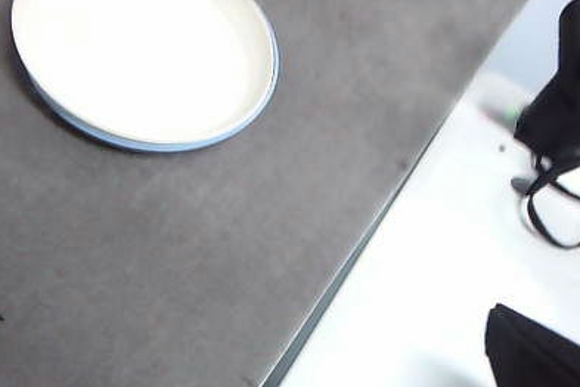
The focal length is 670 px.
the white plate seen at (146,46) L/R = left
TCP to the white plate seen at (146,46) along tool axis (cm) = 43.7
